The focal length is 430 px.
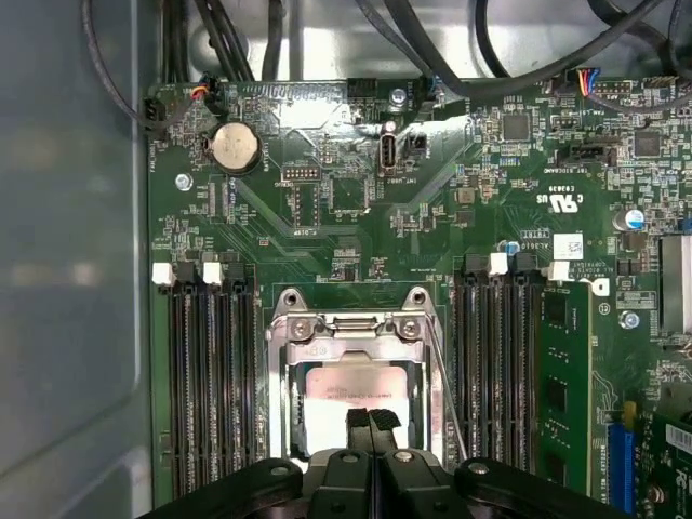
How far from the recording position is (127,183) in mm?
176

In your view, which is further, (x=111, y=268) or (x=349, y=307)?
(x=349, y=307)

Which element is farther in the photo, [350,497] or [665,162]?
[665,162]

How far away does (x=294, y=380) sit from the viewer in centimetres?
18.5

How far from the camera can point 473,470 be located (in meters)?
0.106

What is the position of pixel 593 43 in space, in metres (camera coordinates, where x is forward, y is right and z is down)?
(0.175, 0.103, -0.091)

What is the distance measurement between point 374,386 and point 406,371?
0.015 metres

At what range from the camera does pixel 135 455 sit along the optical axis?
0.179 meters

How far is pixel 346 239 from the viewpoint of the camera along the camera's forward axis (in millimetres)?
188

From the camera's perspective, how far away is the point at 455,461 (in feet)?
0.612

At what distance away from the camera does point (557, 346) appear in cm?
16.9

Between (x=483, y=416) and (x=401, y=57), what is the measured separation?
6.60 inches

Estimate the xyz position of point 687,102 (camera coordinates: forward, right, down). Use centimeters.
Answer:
(18.7, 15.2, -7.2)

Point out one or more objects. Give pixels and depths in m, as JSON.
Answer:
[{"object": "cpu cover", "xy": [348, 348], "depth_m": 0.181}]

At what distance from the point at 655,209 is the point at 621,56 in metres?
0.075

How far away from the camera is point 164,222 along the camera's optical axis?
0.618 feet

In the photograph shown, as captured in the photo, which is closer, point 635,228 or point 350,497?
point 350,497

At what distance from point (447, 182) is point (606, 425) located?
0.422ft
